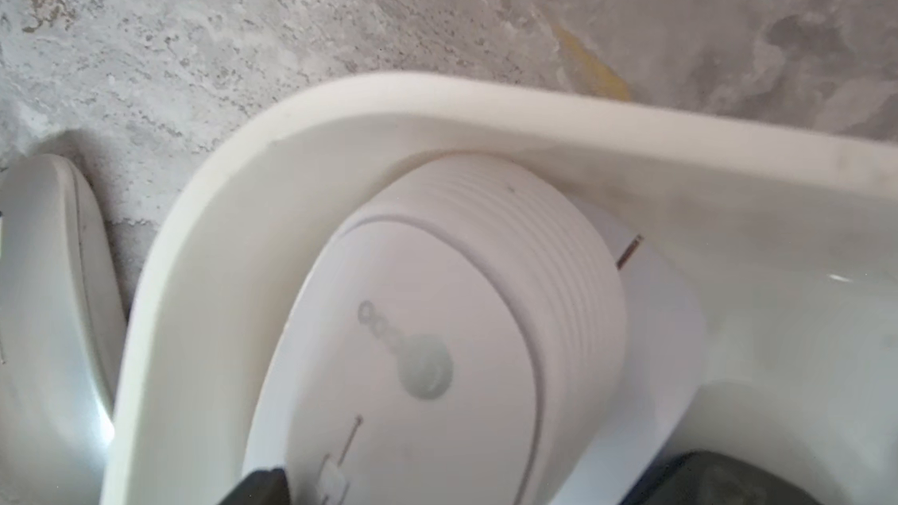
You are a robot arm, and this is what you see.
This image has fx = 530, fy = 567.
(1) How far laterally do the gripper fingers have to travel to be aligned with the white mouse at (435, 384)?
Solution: Centering the tool tip on the white mouse at (435, 384) calls for a sideways translation of 10 millimetres left.
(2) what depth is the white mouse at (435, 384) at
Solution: Seen from the camera, the white mouse at (435, 384) lies at a depth of 85 millimetres.
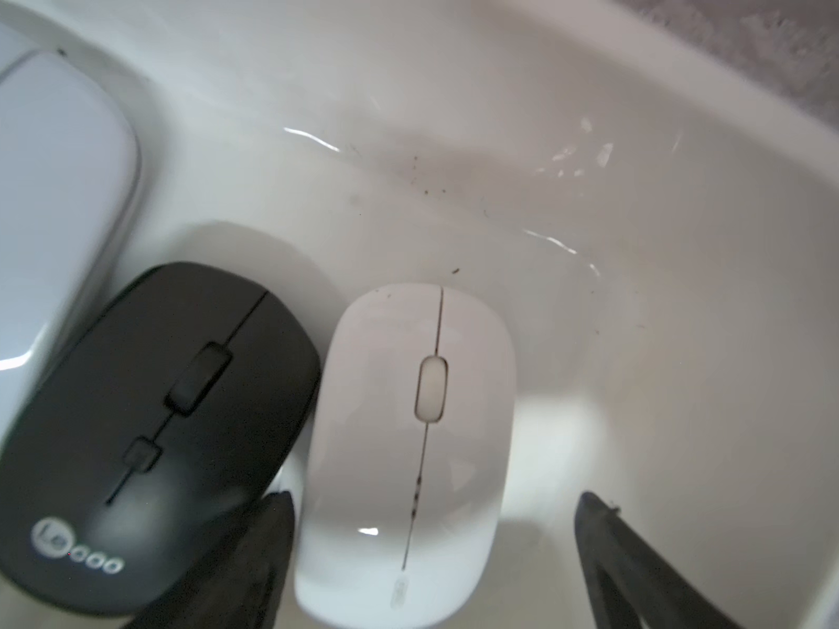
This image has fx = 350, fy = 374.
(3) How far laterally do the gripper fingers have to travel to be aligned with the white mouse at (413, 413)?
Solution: Centering the tool tip on the white mouse at (413, 413) calls for a sideways translation of 6 millimetres left.
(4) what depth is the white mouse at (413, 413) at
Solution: Seen from the camera, the white mouse at (413, 413) lies at a depth of 89 millimetres.
